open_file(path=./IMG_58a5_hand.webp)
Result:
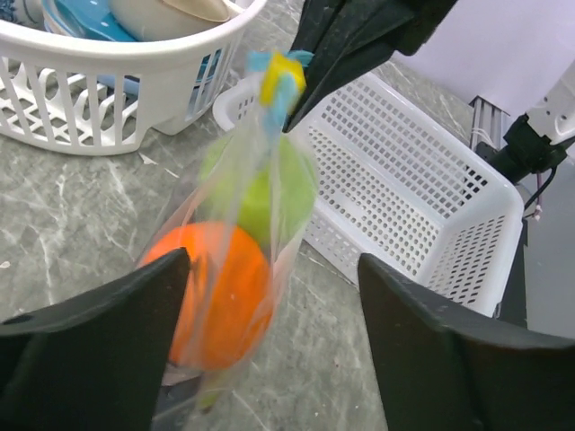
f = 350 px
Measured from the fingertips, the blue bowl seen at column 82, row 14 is 39 cm away.
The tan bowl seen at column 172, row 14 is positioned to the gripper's left.
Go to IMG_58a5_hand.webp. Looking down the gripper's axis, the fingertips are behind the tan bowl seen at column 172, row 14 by 32 cm.
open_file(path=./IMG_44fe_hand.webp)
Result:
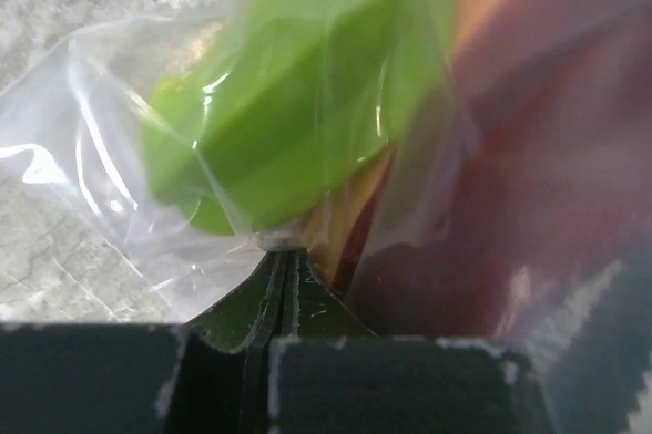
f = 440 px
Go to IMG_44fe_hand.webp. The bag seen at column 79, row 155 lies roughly 8 cm from the fingertips.
